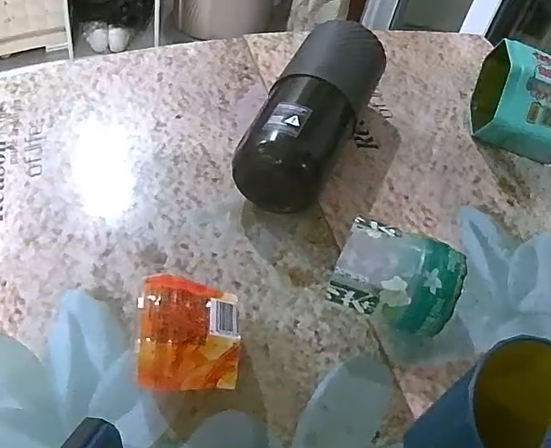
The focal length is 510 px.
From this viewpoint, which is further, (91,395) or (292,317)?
(292,317)

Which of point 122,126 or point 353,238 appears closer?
point 353,238

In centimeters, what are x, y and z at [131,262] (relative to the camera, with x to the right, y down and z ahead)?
(-10.1, 2.5, 34.2)

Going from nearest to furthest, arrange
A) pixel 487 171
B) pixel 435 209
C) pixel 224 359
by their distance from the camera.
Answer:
1. pixel 224 359
2. pixel 435 209
3. pixel 487 171

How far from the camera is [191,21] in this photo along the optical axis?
5.463 feet

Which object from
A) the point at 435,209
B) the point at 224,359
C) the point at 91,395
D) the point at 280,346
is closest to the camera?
the point at 224,359

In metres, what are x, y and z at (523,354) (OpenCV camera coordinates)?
(0.121, 0.063, 0.220)

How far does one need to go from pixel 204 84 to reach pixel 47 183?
6.82 inches

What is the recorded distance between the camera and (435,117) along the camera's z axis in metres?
0.480

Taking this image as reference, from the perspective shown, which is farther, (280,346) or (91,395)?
(280,346)

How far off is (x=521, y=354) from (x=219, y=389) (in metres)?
0.178

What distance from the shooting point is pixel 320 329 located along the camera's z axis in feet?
1.081

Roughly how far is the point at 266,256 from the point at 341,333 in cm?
7.6

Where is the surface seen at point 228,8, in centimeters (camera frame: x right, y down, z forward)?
(-17.6, -73.6, 161.0)

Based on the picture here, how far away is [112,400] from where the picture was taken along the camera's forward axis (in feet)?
0.933

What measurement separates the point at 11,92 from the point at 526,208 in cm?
50.3

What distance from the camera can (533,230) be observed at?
0.410m

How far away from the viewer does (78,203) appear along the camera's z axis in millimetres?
365

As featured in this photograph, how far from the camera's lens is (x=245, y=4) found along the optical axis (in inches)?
64.26

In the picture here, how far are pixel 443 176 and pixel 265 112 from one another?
7.00 inches

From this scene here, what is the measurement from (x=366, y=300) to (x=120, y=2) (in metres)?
1.639

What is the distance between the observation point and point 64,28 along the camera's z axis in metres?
1.541

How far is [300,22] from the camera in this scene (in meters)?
1.611
